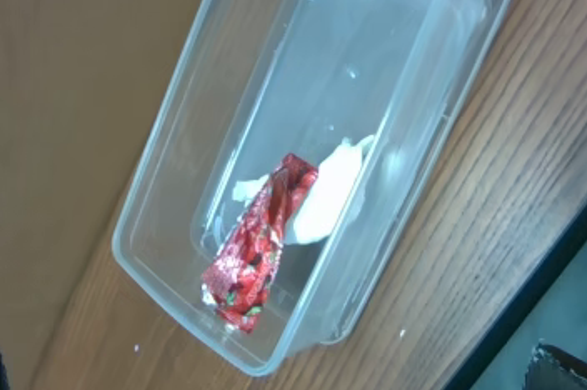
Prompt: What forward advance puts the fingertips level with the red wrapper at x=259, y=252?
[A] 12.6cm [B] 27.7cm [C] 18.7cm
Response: [B]

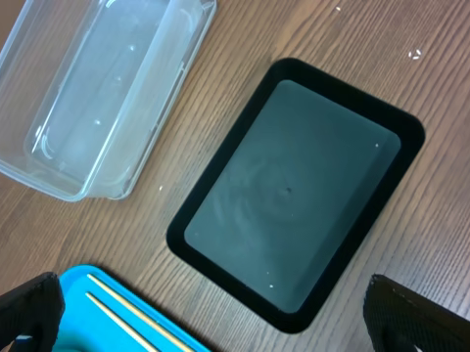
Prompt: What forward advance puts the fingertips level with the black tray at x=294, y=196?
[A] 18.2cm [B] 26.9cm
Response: [B]

